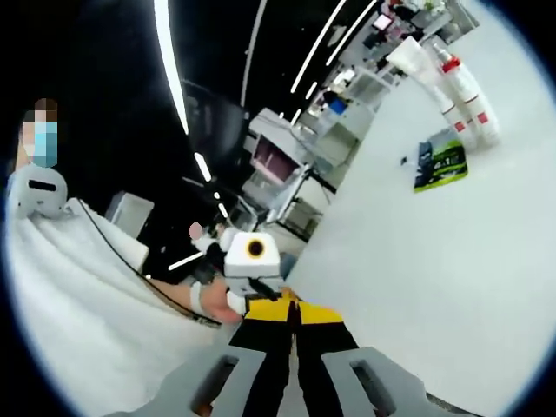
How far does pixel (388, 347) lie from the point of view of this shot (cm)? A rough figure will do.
14 centimetres.
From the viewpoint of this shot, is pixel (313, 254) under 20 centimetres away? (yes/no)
No.
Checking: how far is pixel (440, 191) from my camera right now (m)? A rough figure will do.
0.21 metres.
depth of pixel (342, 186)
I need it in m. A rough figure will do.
0.63 metres.
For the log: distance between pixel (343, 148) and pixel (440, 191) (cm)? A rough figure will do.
345 centimetres.
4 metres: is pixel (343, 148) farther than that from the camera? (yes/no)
No.
